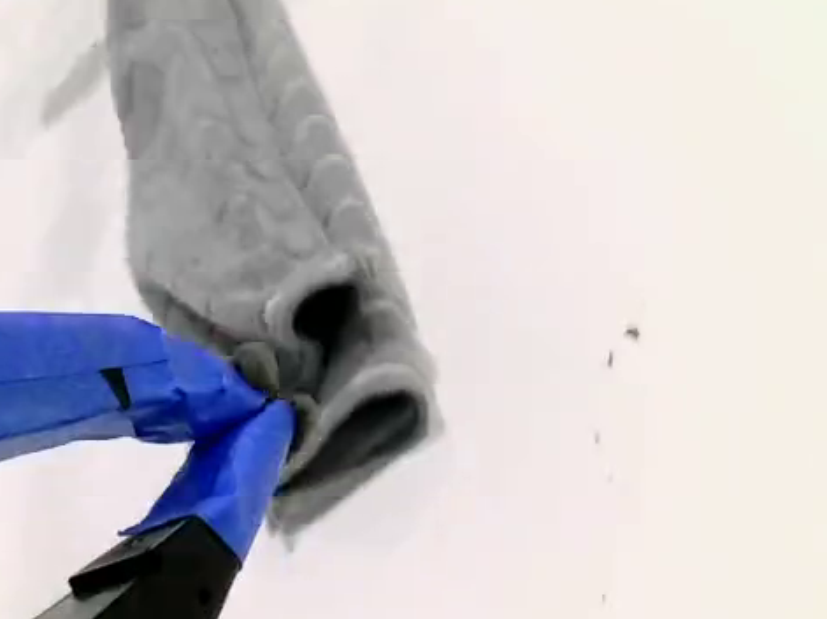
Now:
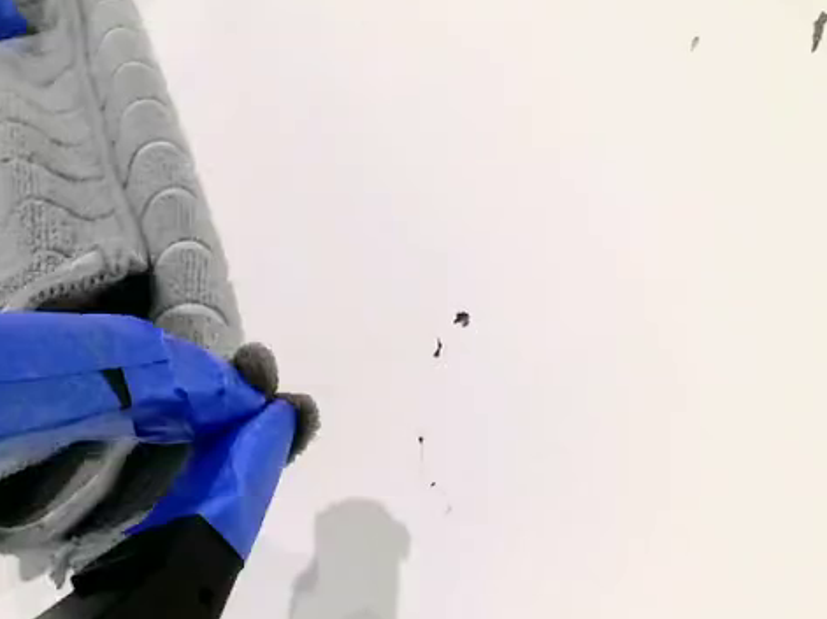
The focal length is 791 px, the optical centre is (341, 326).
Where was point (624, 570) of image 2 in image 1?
[773, 512]
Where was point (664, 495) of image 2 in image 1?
[809, 449]
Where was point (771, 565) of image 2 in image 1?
out of view
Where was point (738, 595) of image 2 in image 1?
out of view
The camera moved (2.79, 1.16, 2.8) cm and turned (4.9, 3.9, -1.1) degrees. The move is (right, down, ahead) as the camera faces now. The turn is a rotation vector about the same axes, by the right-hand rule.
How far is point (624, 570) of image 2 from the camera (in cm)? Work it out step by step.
Same point in image 1: (773, 512)
Lens distortion: small
With the camera's turn undone = (773, 512) rotated by (-4.9, -3.9, 1.1) degrees = (711, 585)
Disparity in x = 711 − 624 = 87 px
Pixels from centre = 711 − 341 = 370 px
Depth = (focal length × move right − pixels from centre × move ahead) ÷ disparity = (791 × 2.79 − 370 × 2.8) ÷ 87 = (2206.89 − 1036) ÷ 87 = 1170.89 ÷ 87 = 13.5 cm
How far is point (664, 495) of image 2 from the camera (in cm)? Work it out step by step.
Same point in image 1: (809, 449)
Lens distortion: small
With the camera's turn undone = (809, 449) rotated by (-4.9, -3.9, 1.1) degrees = (743, 522)
Disparity in x = 743 − 664 = 79 px
Pixels from centre = 743 − 341 = 402 px
Depth = (focal length × move right − pixels from centre × move ahead) ÷ disparity = (791 × 2.79 − 402 × 2.8) ÷ 79 = (2206.89 − 1125.6) ÷ 79 = 1081.29 ÷ 79 = 13.7 cm
